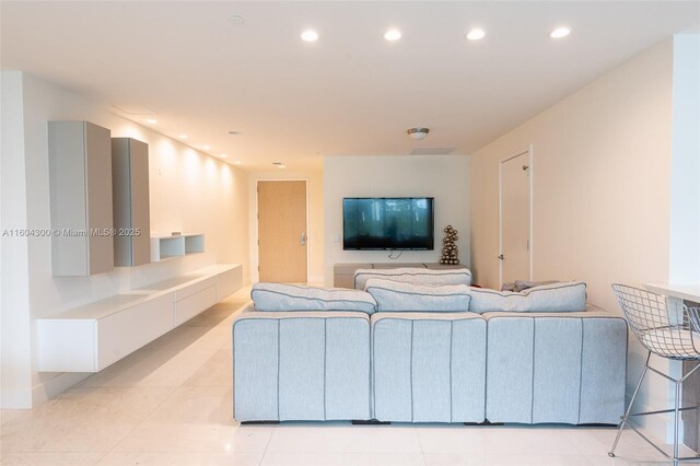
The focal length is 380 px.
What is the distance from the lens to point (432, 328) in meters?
2.28

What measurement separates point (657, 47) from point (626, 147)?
23.2 inches

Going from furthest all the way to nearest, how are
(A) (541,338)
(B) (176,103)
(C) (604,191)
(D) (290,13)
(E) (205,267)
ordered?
1. (E) (205,267)
2. (B) (176,103)
3. (C) (604,191)
4. (A) (541,338)
5. (D) (290,13)

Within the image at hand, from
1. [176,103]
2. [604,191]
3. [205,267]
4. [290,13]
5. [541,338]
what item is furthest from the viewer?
[205,267]

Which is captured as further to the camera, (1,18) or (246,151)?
(246,151)

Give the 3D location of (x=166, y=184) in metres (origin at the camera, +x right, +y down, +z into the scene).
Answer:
(-2.16, -0.57, 4.48)

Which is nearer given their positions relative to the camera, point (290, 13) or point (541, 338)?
point (290, 13)

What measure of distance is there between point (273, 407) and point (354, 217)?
3.71m

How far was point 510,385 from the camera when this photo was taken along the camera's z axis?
2.27 metres

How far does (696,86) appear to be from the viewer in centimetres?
216

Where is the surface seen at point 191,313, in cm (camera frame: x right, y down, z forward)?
(-170, 86, 409)

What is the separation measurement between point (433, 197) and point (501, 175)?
4.59 ft

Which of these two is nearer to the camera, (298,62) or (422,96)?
(298,62)

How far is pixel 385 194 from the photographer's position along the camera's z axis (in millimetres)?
5906

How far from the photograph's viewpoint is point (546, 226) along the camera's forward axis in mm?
3543

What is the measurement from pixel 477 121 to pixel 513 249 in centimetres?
147

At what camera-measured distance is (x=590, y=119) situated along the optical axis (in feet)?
9.46

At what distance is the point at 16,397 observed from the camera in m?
2.64

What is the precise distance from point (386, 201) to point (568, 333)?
374 centimetres

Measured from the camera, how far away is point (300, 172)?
7.60 metres

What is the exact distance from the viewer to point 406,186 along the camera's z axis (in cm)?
591

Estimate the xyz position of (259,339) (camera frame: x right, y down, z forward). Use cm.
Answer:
(-54, 64, 229)

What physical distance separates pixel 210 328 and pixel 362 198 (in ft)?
9.06
